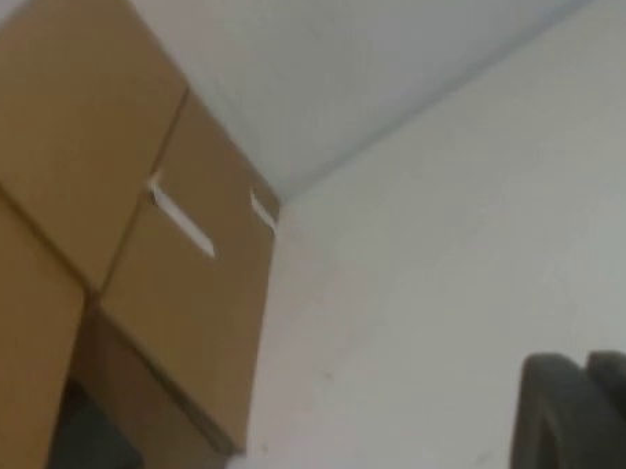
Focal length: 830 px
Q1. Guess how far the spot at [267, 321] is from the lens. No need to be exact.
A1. About 0.65 m.

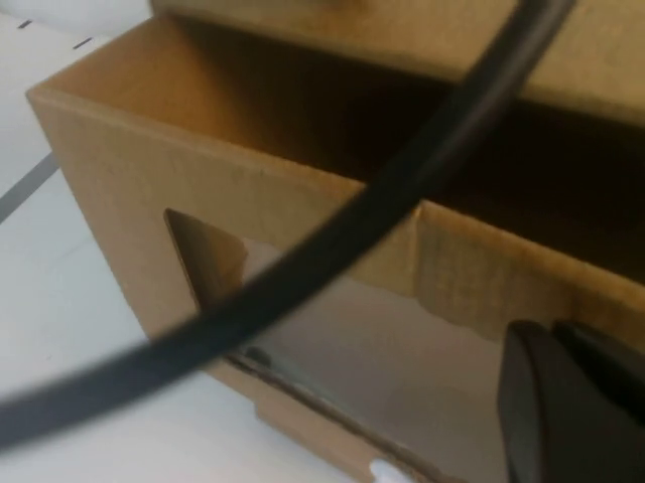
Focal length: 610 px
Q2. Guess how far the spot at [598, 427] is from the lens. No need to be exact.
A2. About 0.07 m.

